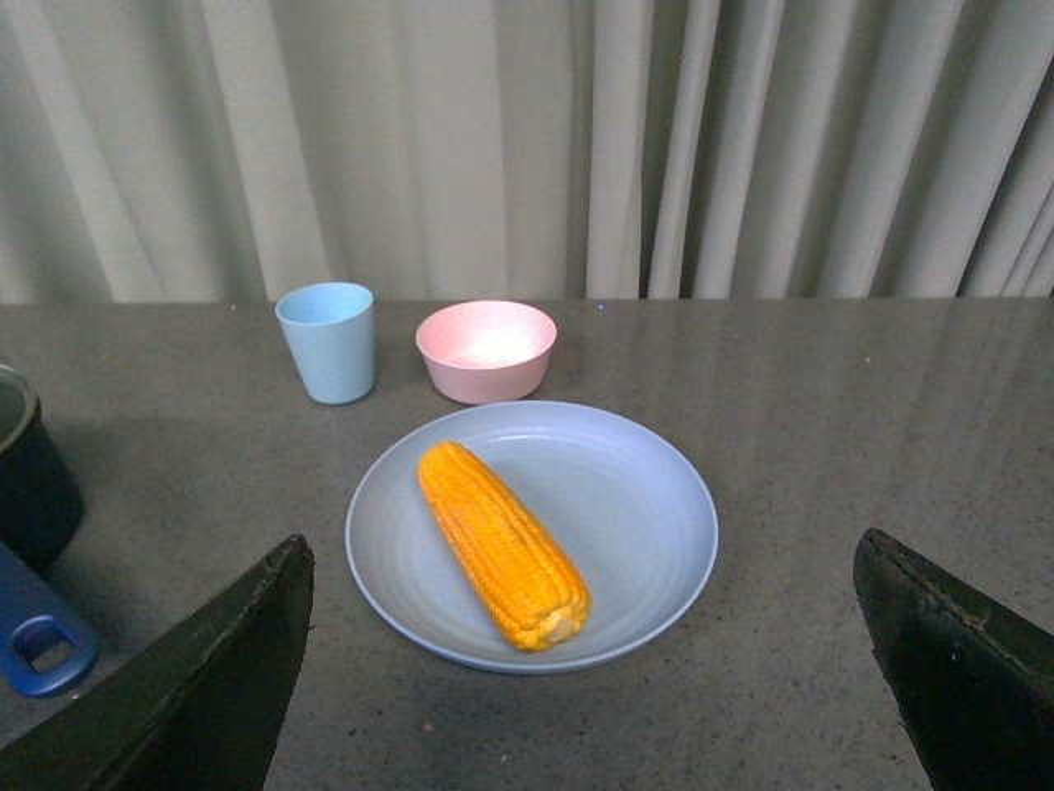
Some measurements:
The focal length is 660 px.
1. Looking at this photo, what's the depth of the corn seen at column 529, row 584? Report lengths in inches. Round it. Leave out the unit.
13
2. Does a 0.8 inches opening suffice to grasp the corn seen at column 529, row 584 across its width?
no
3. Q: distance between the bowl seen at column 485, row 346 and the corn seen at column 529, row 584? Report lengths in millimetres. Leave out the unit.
317
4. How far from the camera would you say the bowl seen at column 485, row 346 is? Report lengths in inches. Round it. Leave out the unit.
24
